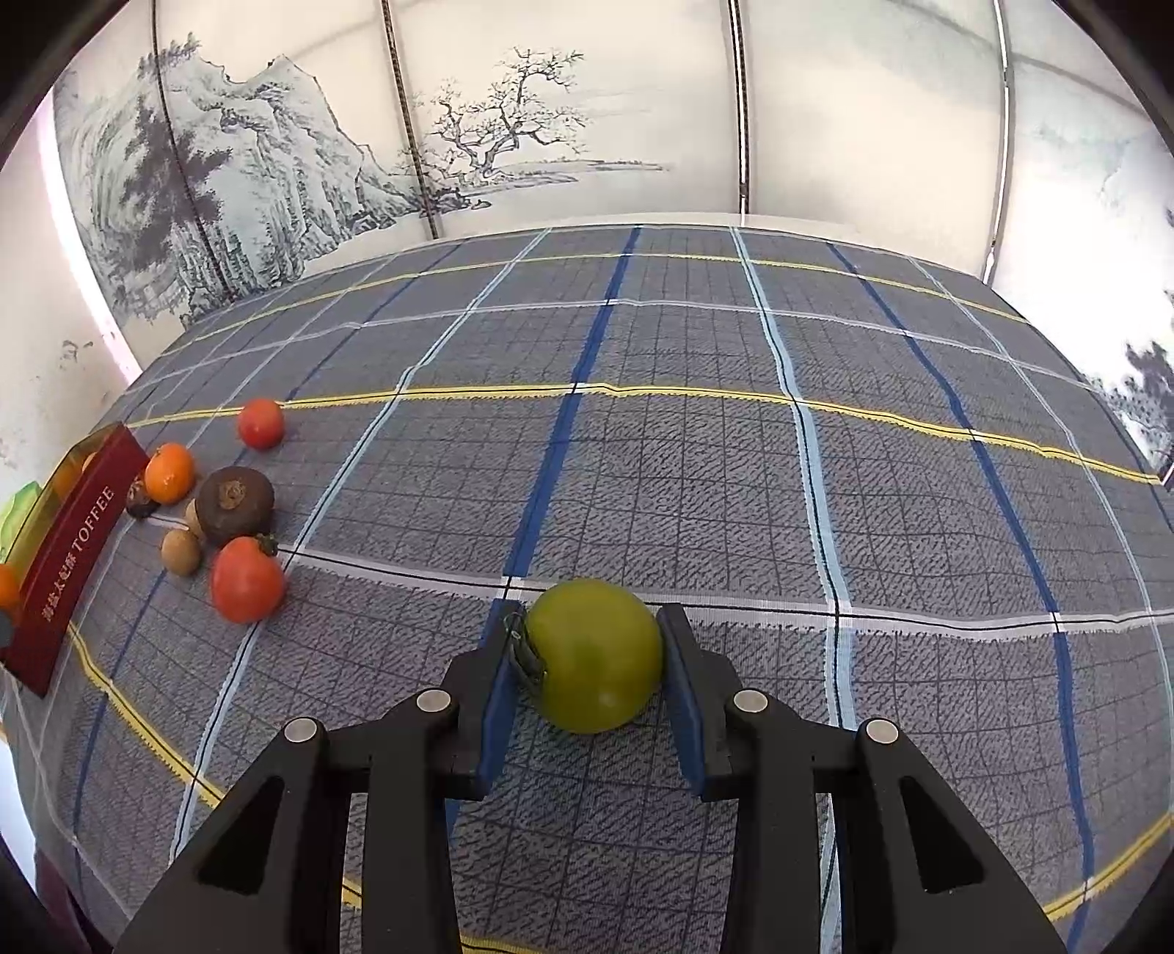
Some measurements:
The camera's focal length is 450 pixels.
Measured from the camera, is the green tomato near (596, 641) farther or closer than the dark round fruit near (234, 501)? closer
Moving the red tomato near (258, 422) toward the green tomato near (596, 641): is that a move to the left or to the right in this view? right
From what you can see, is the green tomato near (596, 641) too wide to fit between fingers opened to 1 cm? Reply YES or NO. YES
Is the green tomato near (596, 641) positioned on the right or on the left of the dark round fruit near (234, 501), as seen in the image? right
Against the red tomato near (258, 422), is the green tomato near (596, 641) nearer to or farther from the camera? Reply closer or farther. closer
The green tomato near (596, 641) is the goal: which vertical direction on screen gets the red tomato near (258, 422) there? down
